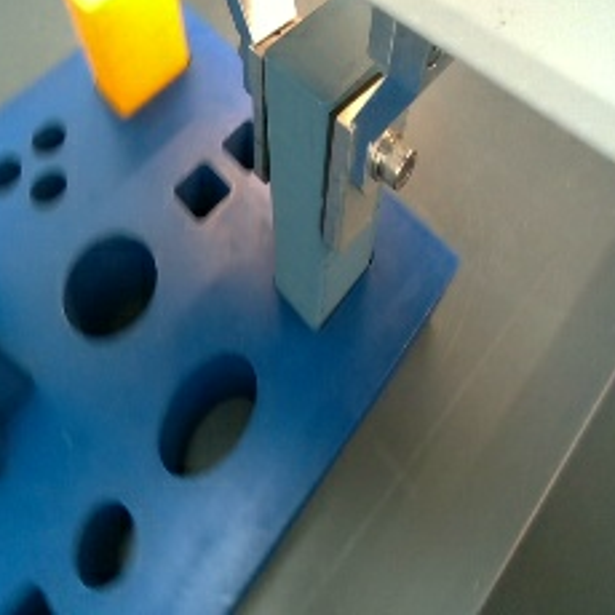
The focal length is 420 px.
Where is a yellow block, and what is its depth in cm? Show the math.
Position in the image: (127, 12)
Endpoints: (80, 42), (178, 4)
Size in the image = √((178 − 80)² + (42 − 4)²) = 105 px
Physical size ≈ 5.2 cm
Depth = focal length × physical size / size in the image = 420 × 5.2 / 105 = 20.8 cm
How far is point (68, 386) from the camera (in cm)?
17.3
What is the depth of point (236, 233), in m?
0.204
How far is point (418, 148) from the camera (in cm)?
29.4
